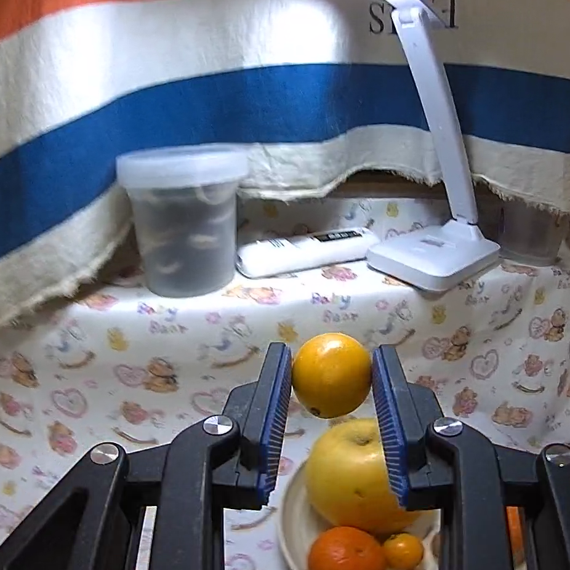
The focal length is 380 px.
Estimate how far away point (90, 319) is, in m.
0.24
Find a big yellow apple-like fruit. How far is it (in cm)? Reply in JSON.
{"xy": [351, 480], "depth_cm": 20.1}
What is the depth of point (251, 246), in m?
0.33
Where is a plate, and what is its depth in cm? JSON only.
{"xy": [296, 554], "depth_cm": 18.9}
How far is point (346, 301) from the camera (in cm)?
29.4
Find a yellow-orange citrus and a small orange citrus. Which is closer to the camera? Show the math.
Yellow-orange citrus: pixel (331, 383), depth ≈ 11.3 cm
Small orange citrus: pixel (404, 552), depth ≈ 18.1 cm
Comparison: 11.3 < 18.1
Closer: yellow-orange citrus
